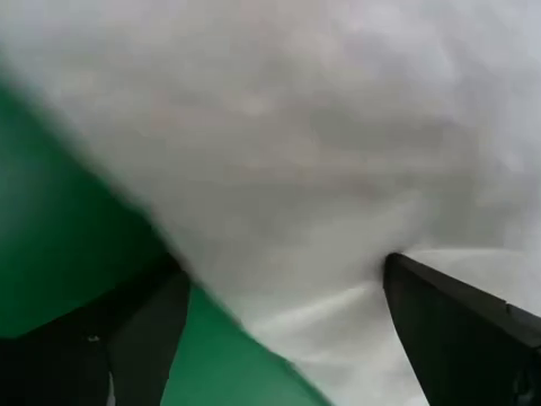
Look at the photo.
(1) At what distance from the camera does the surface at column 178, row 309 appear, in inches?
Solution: 3.6 in.
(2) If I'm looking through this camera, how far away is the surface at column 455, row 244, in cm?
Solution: 12.1 cm.
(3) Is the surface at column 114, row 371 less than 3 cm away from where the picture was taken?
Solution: No.
